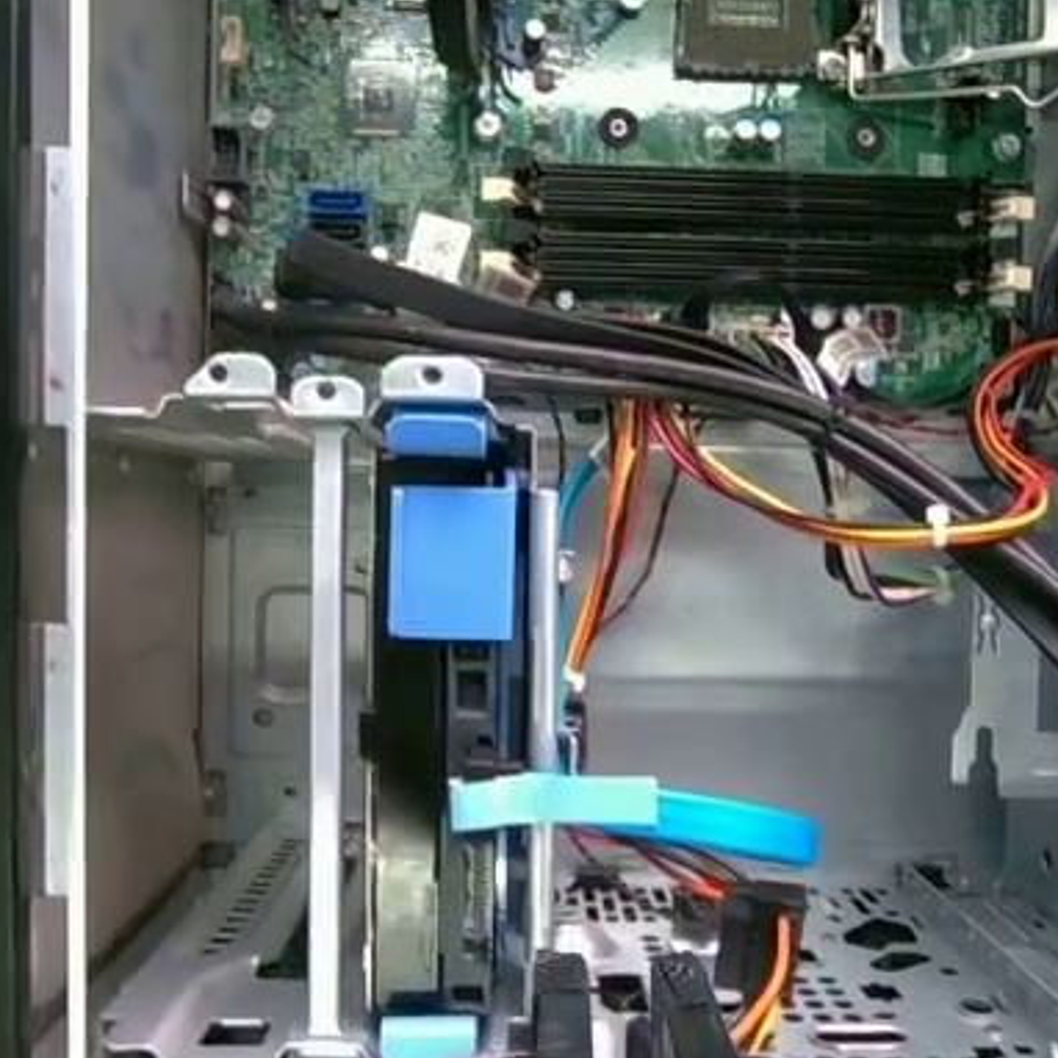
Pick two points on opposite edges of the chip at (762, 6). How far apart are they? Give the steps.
Actual span ≈ 4.1 cm
Edge pixels: (679, 6), (815, 6)
Span in the image = 815 − 679 = 136 px
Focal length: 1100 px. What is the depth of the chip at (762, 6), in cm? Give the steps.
Distance = focal length × actual span / span in the image = 1100 × 4.1 / 136 = 33.2 cm
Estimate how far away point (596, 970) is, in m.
0.265
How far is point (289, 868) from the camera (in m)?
0.294
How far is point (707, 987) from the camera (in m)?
0.142
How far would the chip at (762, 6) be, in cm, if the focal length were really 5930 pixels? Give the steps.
Distance = focal length × actual span / span in the image = 5930 × 4.1 / 136 = 178.8 cm
